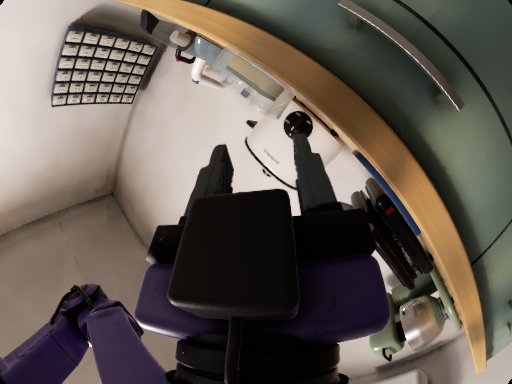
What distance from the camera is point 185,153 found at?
3.445 feet

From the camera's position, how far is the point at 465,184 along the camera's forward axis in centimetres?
13.3

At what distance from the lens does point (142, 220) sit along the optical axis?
4.858 ft

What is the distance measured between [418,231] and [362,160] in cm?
12.8

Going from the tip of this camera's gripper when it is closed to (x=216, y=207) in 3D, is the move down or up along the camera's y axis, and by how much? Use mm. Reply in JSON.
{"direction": "down", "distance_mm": 37}

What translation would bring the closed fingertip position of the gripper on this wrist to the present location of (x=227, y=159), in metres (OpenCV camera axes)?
(-0.027, 0.007, -0.007)

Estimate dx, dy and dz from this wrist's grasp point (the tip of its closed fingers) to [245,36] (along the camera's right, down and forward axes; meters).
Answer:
(-0.017, -0.155, 0.022)

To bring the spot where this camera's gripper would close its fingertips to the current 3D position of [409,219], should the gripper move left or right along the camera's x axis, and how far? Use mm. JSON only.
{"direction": "right", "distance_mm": 192}

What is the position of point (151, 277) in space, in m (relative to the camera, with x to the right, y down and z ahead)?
(-0.042, 0.034, 0.063)

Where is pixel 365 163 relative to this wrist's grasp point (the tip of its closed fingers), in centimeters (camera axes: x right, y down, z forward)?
(12.9, -0.2, 4.9)

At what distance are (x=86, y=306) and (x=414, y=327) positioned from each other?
0.81 m

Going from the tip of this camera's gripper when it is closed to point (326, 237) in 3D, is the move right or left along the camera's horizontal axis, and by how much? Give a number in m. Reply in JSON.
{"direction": "right", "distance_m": 0.021}

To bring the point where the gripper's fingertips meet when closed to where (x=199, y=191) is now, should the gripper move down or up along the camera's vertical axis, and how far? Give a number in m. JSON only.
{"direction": "down", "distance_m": 0.032}

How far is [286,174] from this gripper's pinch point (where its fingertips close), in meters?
0.33

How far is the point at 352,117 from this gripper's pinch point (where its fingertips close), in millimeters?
98

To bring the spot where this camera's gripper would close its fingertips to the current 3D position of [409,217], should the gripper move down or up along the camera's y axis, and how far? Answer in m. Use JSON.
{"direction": "down", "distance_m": 0.065}

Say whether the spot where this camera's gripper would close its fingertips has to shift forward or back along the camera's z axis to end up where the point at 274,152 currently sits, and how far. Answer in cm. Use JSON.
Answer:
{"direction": "forward", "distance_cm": 31.1}

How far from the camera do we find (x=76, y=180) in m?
1.12

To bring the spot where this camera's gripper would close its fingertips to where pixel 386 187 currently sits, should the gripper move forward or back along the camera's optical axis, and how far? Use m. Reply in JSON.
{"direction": "forward", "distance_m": 0.039}

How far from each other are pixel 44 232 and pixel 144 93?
1.48m
